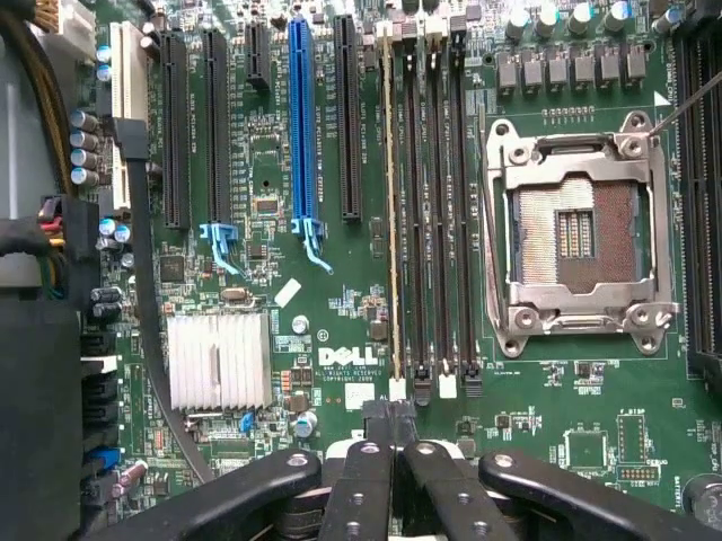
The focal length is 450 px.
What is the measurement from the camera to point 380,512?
0.263ft

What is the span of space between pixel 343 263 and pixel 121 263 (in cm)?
10.7

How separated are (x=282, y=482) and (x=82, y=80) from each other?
221 mm

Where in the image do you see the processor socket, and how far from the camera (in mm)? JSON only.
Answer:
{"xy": [577, 230], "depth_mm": 187}

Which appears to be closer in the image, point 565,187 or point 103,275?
point 565,187

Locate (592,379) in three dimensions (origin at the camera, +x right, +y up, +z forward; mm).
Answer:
(99, -44, 188)

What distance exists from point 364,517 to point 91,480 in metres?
0.18

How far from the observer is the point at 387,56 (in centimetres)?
18.7

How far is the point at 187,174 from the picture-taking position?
0.683 feet

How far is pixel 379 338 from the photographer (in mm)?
197

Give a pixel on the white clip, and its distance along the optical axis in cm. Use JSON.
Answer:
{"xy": [395, 387], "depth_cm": 18.3}

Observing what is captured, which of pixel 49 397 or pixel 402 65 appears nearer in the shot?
pixel 49 397

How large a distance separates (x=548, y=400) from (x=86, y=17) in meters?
0.28

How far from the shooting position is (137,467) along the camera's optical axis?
206 mm

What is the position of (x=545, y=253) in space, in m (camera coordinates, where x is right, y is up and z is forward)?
(0.079, 0.010, 0.188)

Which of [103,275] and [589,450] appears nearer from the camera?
[589,450]

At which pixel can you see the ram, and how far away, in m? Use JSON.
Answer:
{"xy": [390, 203], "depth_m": 0.193}

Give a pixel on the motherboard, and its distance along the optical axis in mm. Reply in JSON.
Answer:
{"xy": [540, 393], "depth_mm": 190}

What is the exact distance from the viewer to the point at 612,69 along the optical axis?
0.18 meters

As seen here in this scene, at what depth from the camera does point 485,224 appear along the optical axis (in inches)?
7.55

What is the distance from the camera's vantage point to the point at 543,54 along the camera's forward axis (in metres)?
0.19
